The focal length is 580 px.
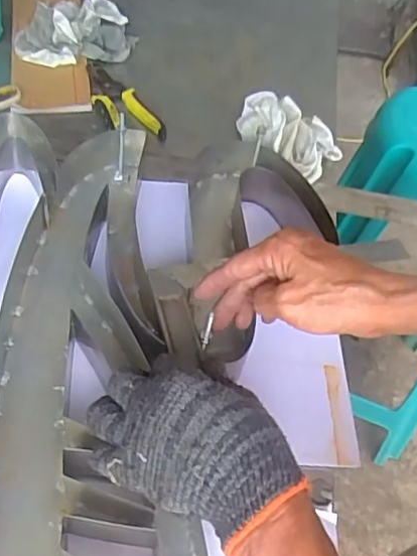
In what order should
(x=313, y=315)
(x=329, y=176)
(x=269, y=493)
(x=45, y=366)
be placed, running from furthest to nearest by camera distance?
(x=329, y=176) > (x=45, y=366) > (x=313, y=315) > (x=269, y=493)

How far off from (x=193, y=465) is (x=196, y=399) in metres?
0.039

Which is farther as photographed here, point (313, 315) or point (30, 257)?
point (30, 257)

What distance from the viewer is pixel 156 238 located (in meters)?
0.606

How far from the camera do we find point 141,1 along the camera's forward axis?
901mm

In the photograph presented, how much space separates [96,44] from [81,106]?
0.127 m

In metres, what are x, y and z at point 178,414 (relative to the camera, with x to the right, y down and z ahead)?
(-0.018, 0.082, 0.348)

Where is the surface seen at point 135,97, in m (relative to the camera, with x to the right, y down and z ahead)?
(-0.095, -0.233, 0.746)

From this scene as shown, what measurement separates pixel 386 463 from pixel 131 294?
934 mm

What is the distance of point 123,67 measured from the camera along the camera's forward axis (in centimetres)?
79.2

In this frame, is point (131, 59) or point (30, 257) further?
point (131, 59)

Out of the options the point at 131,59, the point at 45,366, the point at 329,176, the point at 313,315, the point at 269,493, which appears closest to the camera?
the point at 269,493

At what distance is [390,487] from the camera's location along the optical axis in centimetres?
126.0

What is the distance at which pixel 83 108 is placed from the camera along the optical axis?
732mm

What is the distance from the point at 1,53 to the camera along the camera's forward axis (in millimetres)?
811

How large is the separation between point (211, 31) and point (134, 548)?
74.9cm

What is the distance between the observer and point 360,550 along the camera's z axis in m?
1.173

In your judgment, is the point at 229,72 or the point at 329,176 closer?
the point at 329,176

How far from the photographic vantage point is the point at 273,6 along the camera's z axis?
97.3cm

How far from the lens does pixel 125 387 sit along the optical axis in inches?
14.93

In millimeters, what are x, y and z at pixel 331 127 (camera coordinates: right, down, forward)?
(153, -189, 749)

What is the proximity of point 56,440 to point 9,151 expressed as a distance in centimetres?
32.7

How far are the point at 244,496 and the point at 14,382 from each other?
24.1 centimetres
